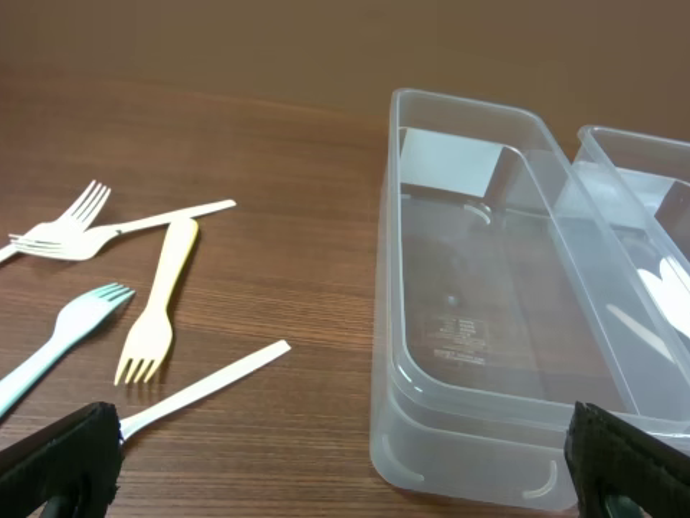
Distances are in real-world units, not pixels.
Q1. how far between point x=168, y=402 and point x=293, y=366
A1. Estimated: 2.9 inches.

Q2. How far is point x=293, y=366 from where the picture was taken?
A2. Approximately 11.4 inches.

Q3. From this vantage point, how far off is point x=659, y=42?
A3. The depth is 21.1 inches.

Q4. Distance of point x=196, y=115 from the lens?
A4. Its depth is about 20.9 inches.

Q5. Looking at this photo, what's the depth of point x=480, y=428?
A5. Point x=480, y=428 sits about 7.0 inches away.

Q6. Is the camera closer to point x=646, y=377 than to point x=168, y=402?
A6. yes

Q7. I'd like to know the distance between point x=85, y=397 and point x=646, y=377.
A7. It comes to 11.3 inches.

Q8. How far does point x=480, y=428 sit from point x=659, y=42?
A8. About 22.4 inches apart.

